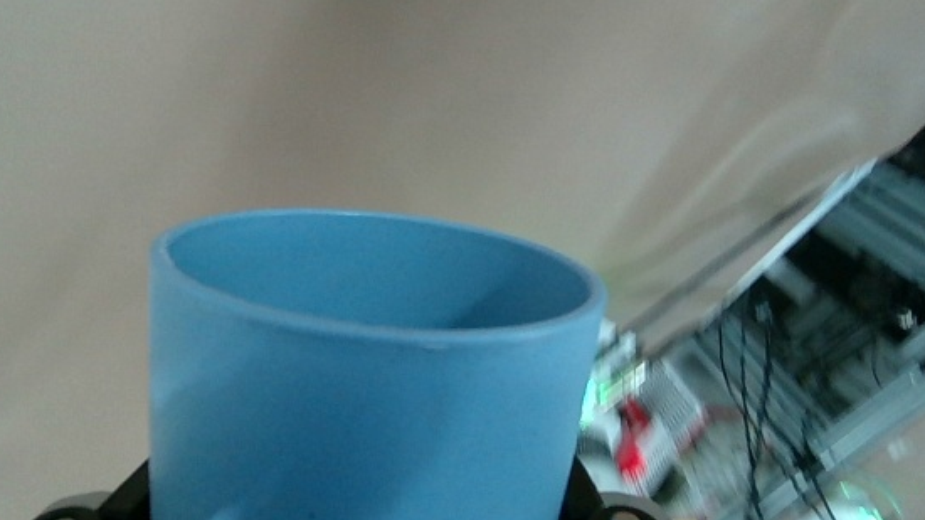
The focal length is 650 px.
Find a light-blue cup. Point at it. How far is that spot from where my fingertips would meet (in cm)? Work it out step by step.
Where the fingertips would meet: pixel (371, 439), depth: about 16.4 cm
Light-blue cup: pixel (367, 377), depth: about 8.1 cm
Forward = object depth - fingertip depth = 8.1 - 16.4 = -8.3 cm
Right of the fingertips: about 0.5 cm
Down from the fingertips: about -3.9 cm
Straight-line distance = sqrt(forward^2 + right^2 + down^2) = sqrt((-8.3)^2 + 0.5^2 + (-3.9)^2) = 9.2 cm
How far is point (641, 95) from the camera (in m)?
0.540
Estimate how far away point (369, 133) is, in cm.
48.8
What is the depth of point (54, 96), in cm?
40.9
